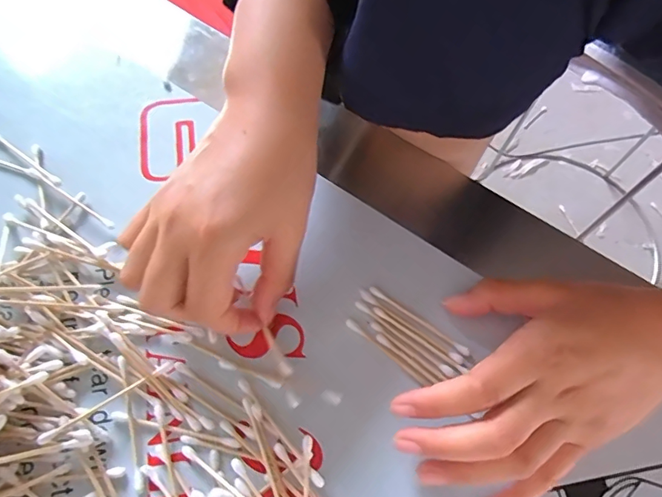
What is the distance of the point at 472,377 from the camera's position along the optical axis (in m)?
0.234

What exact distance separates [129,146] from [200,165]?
0.129 metres

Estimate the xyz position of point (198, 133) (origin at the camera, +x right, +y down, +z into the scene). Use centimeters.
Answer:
(-9.7, -8.4, 34.8)

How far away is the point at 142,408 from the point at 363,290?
0.475ft

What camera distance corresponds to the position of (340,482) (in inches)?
10.12

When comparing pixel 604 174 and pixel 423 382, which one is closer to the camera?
pixel 423 382

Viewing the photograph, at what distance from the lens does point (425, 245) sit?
0.304m

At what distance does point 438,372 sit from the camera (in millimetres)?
278

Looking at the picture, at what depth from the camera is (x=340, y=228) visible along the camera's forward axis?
303 millimetres

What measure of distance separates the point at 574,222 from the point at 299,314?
2.377 ft

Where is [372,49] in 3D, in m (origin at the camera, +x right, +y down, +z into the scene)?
(0.022, -0.103, 0.246)

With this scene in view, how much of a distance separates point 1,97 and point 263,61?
22.7cm

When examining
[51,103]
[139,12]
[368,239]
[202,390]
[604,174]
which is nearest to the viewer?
[202,390]

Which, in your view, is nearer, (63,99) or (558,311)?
(558,311)

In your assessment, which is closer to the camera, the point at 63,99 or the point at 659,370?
the point at 659,370

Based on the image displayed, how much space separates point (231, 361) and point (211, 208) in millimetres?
95

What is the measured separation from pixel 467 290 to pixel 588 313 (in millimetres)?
67

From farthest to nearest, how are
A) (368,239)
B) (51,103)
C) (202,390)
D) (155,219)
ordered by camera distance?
(51,103), (368,239), (202,390), (155,219)

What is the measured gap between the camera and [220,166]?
24.0 centimetres

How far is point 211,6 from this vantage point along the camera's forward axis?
2.175 ft

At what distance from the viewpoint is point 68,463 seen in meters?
0.250

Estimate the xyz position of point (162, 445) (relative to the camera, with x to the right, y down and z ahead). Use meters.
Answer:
(-0.091, 0.106, 0.257)

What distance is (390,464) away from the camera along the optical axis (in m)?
0.261
